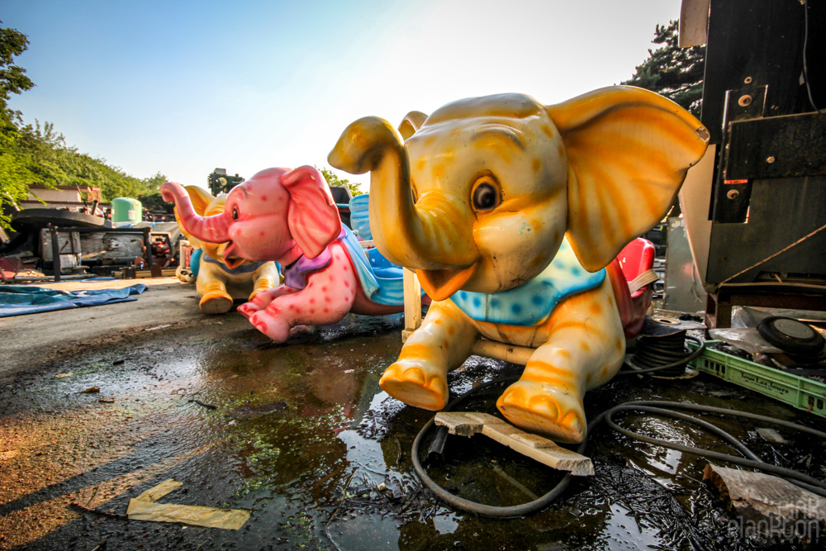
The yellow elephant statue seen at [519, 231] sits 119 centimetres from the camera.
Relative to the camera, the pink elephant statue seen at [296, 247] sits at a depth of 262 centimetres.
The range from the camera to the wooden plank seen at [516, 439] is 119 centimetres.
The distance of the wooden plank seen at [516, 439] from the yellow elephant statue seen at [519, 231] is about 55 centimetres.
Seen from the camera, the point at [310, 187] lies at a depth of 241 centimetres.
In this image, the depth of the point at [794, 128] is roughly 176 centimetres.
